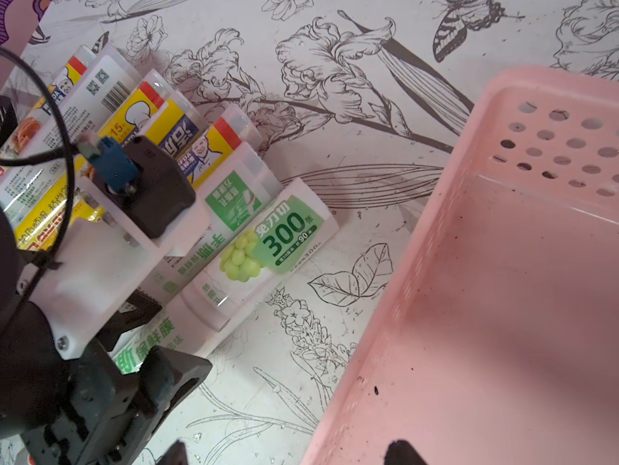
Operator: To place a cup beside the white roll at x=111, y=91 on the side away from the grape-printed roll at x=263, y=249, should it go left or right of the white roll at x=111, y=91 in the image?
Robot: left
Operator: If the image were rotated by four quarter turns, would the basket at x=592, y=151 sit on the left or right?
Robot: right
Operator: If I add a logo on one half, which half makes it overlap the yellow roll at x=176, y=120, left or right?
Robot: left
